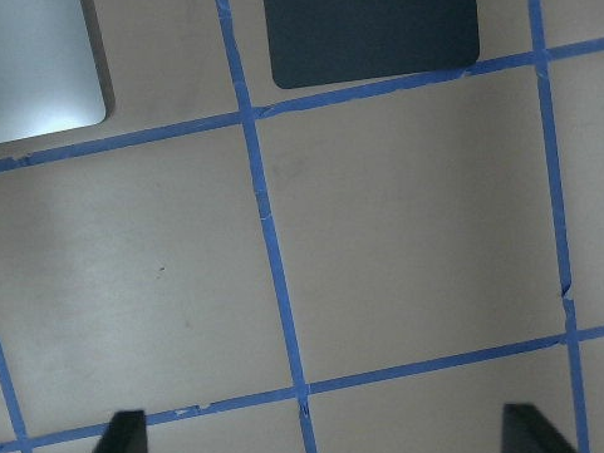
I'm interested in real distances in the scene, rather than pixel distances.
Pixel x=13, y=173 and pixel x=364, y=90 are 28.9 centimeters apart.
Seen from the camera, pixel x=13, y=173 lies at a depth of 45.9 centimeters.
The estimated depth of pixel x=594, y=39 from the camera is 46.7 centimeters.
